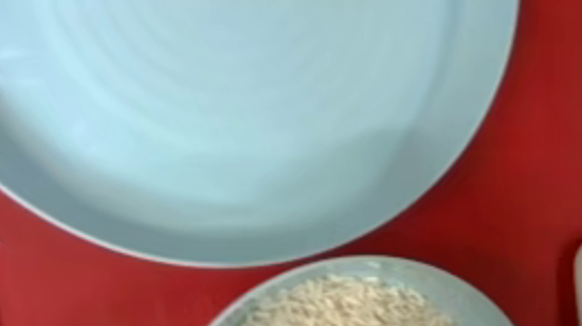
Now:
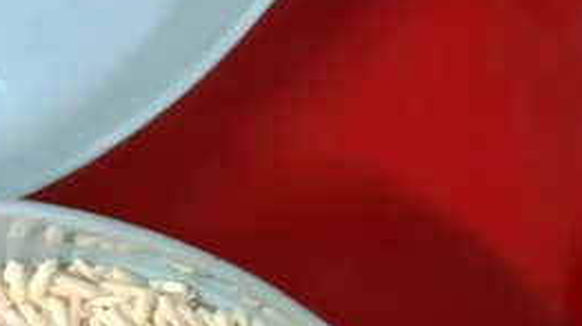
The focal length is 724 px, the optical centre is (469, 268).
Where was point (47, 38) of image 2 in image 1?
[343, 157]
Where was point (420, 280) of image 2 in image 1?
[490, 262]
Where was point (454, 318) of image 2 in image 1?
[505, 279]
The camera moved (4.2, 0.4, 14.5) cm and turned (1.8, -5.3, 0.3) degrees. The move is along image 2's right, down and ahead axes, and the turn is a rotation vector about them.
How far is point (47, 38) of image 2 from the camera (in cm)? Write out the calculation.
In image 1: (343, 157)
Lens distortion: small
Without the rotation = (343, 157) rotated by (-1.8, 5.3, -0.3) degrees = (411, 182)
Shift in x = 411 - 47 = 364 px
Pixels from centre = 411 - 469 = -58 px
Depth = (focal length * move right - pixels from centre * move ahead) / shift = (724 * 4.2 - (-58) * 14.5) / 364 = (3040.8 - (-841)) / 364 = 3881.8 / 364 = 10.7 cm
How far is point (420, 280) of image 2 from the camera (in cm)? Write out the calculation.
In image 1: (490, 262)
Lens distortion: small
Without the rotation = (490, 262) rotated by (-1.8, 5.3, -0.3) degrees = (557, 285)
Shift in x = 557 - 420 = 137 px
Pixels from centre = 557 - 469 = 88 px
Depth = (focal length * move right - pixels from centre * move ahead) / shift = (724 * 4.2 - 88 * 14.5) / 137 = (3040.8 - 1276) / 137 = 1764.8 / 137 = 12.9 cm
